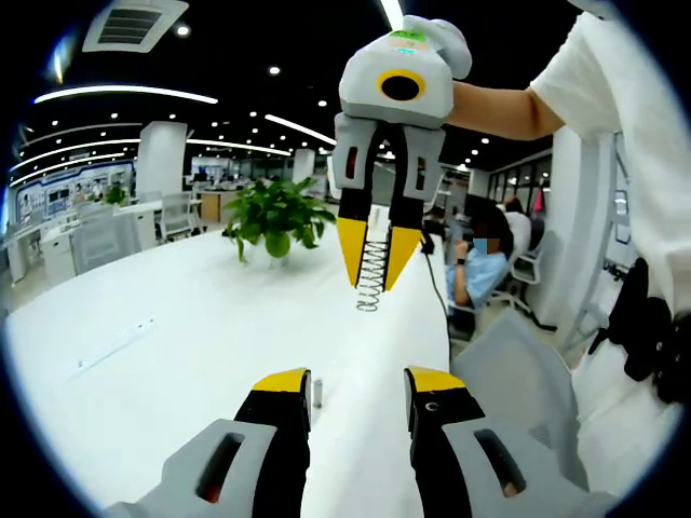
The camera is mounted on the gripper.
What distance is the point at <184, 400> from the camera at? 22cm
What's the z-distance of the point at <168, 220> from the camera? 214cm
From where this photo was taken, how far away is the point at <259, 160>? 557cm
